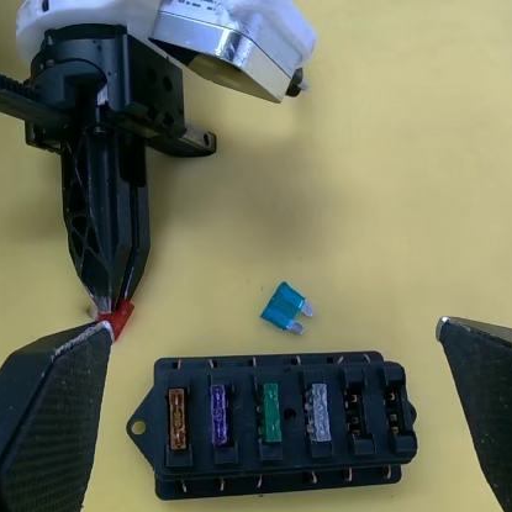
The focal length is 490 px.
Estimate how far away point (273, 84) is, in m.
0.175
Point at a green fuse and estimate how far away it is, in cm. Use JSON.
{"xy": [273, 434], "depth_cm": 15.8}
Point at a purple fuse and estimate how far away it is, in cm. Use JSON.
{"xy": [217, 389], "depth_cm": 16.3}
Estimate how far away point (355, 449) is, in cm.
16.2
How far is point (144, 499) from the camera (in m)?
0.180
